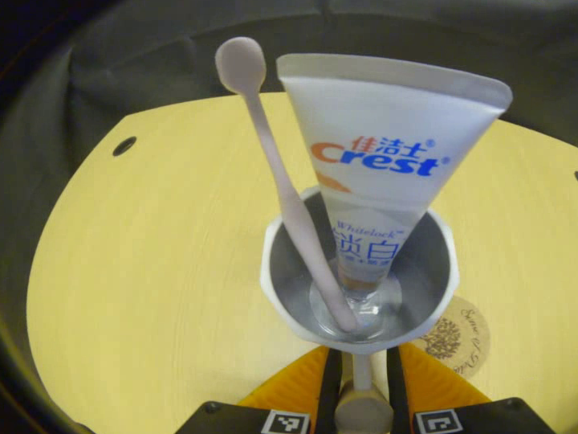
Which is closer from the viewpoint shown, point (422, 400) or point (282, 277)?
point (422, 400)

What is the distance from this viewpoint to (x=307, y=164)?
33.0 cm

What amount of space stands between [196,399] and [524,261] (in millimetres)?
392

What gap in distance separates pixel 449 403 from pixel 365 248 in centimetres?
7.7

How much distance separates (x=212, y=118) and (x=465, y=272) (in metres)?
0.505

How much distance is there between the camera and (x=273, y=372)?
182mm

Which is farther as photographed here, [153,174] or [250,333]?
[153,174]

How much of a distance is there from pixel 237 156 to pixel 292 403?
0.347 metres

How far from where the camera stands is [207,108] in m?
0.499

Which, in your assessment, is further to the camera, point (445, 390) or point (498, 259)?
point (498, 259)

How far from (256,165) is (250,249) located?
0.142 metres

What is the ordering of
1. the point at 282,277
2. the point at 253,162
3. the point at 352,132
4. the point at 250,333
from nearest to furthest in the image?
the point at 352,132 < the point at 282,277 < the point at 250,333 < the point at 253,162

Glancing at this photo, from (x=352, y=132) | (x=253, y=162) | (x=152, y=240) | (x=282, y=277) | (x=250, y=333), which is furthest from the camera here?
(x=253, y=162)

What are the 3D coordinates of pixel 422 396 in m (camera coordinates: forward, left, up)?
(0.065, -0.045, -0.078)

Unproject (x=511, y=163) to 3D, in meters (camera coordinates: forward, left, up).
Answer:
(0.299, -0.355, 0.115)

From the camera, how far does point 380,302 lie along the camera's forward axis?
0.485ft

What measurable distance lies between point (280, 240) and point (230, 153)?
290 millimetres

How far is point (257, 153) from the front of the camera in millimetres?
360

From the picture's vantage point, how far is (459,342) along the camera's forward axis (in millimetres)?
162

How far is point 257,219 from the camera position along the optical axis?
28.3 cm

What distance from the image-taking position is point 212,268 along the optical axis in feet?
0.834

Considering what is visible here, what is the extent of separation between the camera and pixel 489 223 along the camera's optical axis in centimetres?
23.7

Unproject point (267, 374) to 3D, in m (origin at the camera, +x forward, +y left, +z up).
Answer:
(0.181, 0.028, -0.147)
